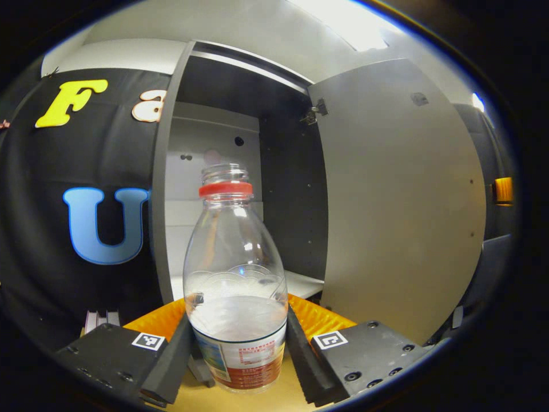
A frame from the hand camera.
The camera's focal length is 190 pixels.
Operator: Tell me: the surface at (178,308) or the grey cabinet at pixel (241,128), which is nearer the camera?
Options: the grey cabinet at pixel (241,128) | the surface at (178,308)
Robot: the surface at (178,308)
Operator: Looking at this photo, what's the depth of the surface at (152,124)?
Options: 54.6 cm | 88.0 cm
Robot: 54.6 cm
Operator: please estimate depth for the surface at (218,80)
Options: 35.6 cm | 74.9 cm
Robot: 35.6 cm
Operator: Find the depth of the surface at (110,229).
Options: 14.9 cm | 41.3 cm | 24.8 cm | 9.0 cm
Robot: 41.3 cm
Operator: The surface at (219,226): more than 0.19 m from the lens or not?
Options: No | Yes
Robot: No
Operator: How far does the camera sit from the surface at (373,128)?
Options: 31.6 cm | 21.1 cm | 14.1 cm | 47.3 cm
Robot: 31.6 cm
